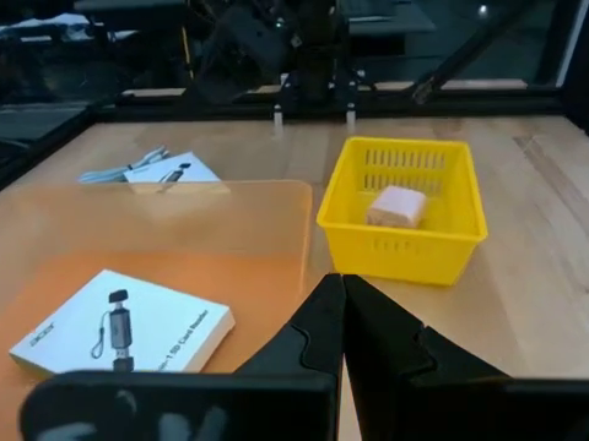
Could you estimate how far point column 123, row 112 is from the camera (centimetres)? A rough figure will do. 64
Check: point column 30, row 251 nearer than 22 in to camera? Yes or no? Yes
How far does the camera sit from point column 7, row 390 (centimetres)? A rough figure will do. 24
